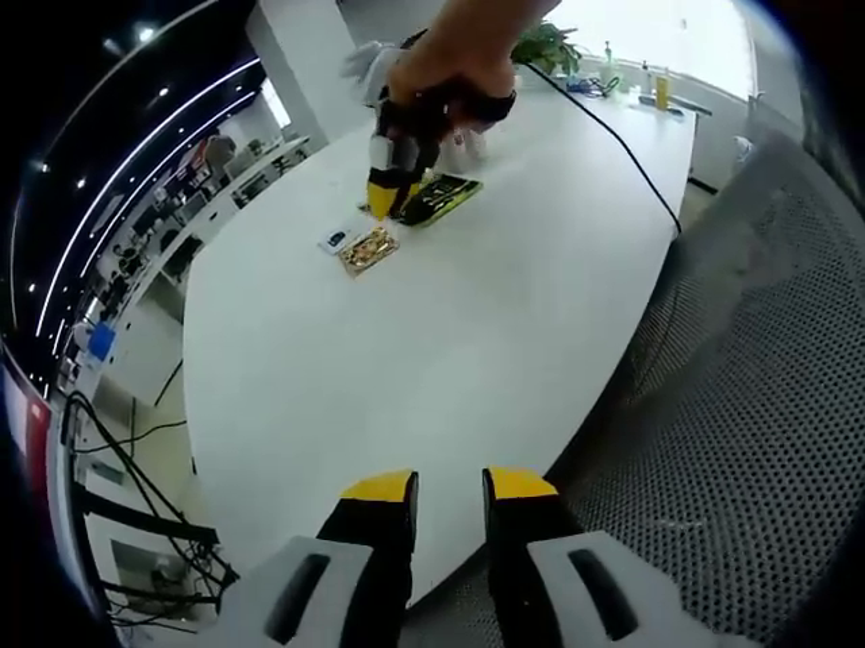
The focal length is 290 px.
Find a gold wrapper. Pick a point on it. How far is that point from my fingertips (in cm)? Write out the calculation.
Where the fingertips would meet: pixel (440, 450), depth ~ 12.4 cm
Gold wrapper: pixel (358, 257), depth ~ 30.4 cm
Ahead = object depth - fingertip depth = 30.4 - 12.4 = 18.0 cm
Right of the fingertips ~ -9.6 cm
Down from the fingertips ~ -14.5 cm
Total distance = sqrt(ahead**2 + right**2 + down**2) = sqrt(18.0**2 + (-9.6)**2 + (-14.5)**2) = 25.0 cm
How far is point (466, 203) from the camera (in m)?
0.31
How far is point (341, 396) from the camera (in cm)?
20.7
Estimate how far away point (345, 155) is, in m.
0.64
